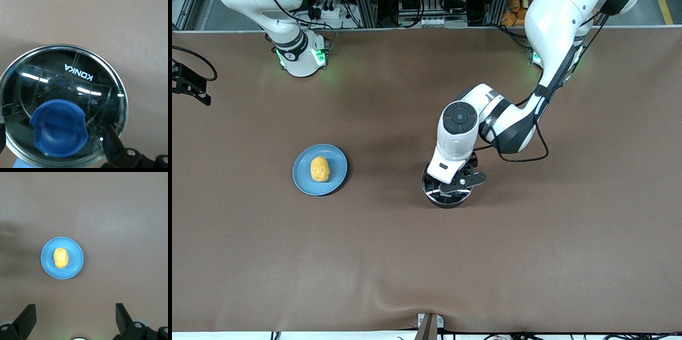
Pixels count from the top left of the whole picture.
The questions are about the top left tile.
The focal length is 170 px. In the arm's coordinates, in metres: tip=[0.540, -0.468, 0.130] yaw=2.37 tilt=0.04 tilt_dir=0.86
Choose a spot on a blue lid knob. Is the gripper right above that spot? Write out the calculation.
Blue lid knob: pixel (59, 128)
Going straight down, the gripper lands at: (54, 133)
Gap right in the picture ~ 0.006 m
Gap up in the picture ~ 0.006 m
Picture right, in the arm's axes = (cos(yaw), sin(yaw)) = (cos(2.37), sin(2.37)) = (-0.717, 0.697)
Picture up, in the arm's axes = (-sin(yaw), cos(yaw)) = (-0.697, -0.717)
Move = gap right * picture right + gap up * picture up = 0.006 * (-0.717, 0.697) + 0.006 * (-0.697, -0.717) = (-0.008, 0.000) m
New position = tip + move = (0.540, -0.468) + (-0.008, 0.000) = (0.532, -0.468) m
Length of the move = sqrt((-0.008)**2 + 0.000**2) = 0.008 m
Lined up (within 0.02 m)? 0.008 < 0.02, so yes
